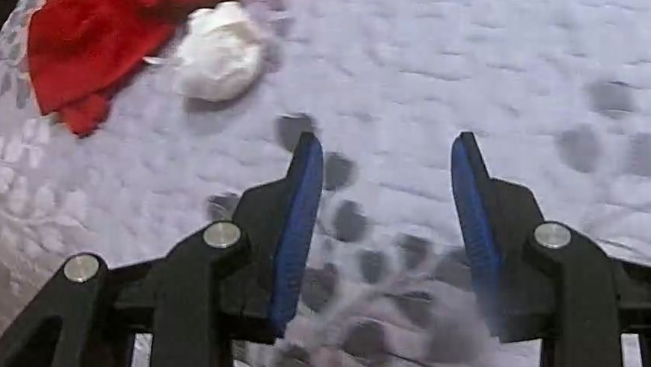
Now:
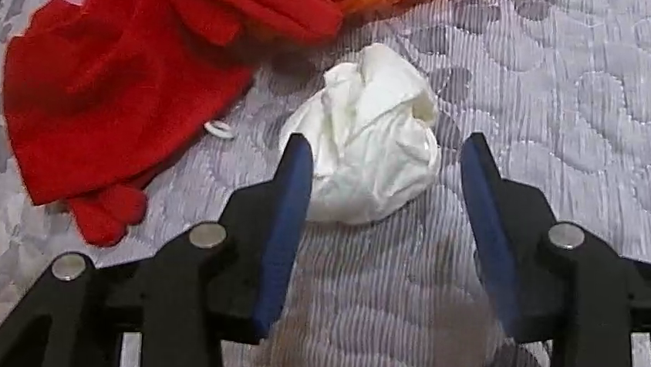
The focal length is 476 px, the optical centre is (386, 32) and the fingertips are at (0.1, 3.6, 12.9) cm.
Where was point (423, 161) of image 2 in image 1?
[238, 58]
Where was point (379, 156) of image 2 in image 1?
[209, 53]
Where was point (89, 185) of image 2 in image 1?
[74, 97]
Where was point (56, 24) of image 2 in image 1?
out of view
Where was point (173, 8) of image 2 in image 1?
out of view
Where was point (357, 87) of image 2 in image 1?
[205, 20]
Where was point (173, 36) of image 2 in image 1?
[130, 5]
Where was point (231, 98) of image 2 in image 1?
[161, 41]
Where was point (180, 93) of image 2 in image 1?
[130, 40]
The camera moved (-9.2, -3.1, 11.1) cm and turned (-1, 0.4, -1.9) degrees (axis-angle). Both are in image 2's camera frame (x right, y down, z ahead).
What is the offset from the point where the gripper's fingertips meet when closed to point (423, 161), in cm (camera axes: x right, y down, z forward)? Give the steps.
In image 1: (238, 58)
Lens distortion: small
Corrected for the turn = (238, 58) rotated by (1, -0.4, 1.9) degrees = (234, 45)
Shift in x = 234 - 423 = -189 px
Pixels from centre = 234 - 386 = -152 px
Depth = (focal length × move right - pixels from centre × move ahead) / shift = (476 × (-9.2) - (-152) × 11.1) / (-189) = (-4379.2 - (-1687.2)) / (-189) = -2692 / (-189) = 14.2 cm
Right of the camera = (x - centre x) × depth / focal length = (423 - 386) × 14.2 / 476 = 1.1 cm
Down from the camera = (y - centre y) × depth / focal length = (161 - 32) × 14.2 / 476 = 3.8 cm
Offset = (right, down, depth) - fingertips = (1.1, 3.8, 14.2) - (0.1, 3.6, 12.9) = (1.0, 0.2, 1.3) cm
Between the fingers? maybe
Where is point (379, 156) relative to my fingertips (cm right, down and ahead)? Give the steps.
In image 1: (209, 53)
Lens distortion: too large to triangulate
Depth by eye ≈ 12.8 cm
Right of the camera = (x - centre x) × depth / focal length = (379 - 386) × 12.8 / 476 = -0.2 cm
Down from the camera = (y - centre y) × depth / focal length = (156 - 32) × 12.8 / 476 = 3.3 cm
Offset = (right, down, depth) - fingertips = (-0.2, 3.3, 12.8) - (0.1, 3.6, 12.9) = (-0.3, -0.3, -0.1) cm
Between the fingers? yes
